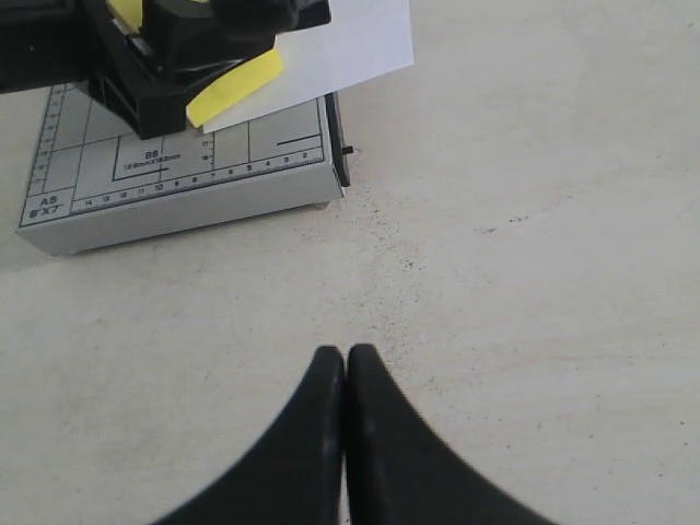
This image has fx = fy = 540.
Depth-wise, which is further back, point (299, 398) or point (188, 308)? point (188, 308)
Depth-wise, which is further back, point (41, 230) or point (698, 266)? point (41, 230)
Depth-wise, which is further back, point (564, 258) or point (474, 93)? point (474, 93)
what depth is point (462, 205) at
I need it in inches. roughly 11.4 inches
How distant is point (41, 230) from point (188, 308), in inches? roughly 3.6 inches
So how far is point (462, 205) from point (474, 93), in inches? roughly 3.1 inches
